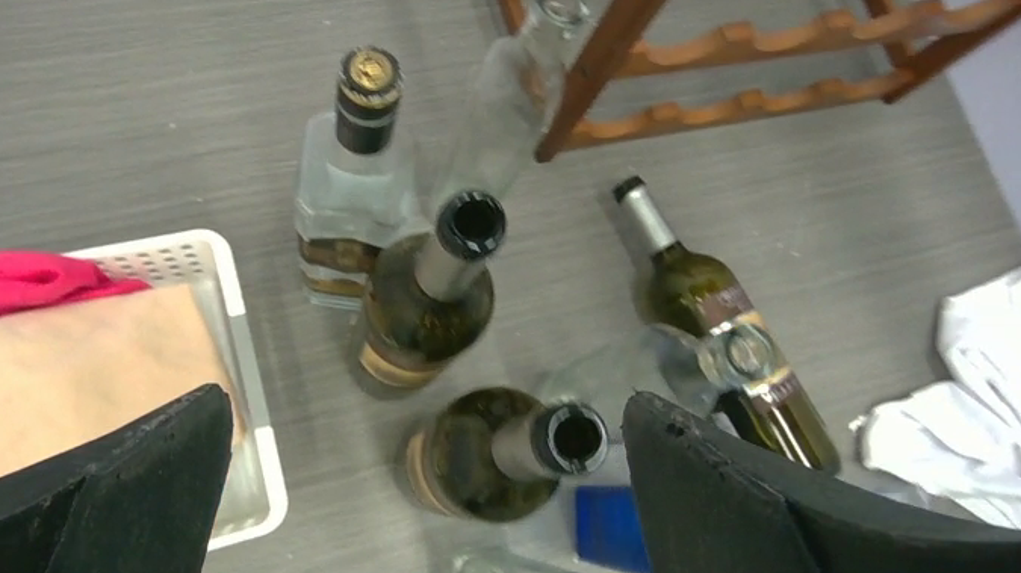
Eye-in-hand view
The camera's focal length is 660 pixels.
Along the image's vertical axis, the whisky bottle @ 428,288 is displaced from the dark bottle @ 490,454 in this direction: up.
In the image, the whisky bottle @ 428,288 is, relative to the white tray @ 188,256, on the right.
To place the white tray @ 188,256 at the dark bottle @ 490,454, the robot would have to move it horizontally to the right in the image.
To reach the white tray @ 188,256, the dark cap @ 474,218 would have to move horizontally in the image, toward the left.
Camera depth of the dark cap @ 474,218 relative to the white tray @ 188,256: closer.
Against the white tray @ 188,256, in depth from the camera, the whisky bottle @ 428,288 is closer.
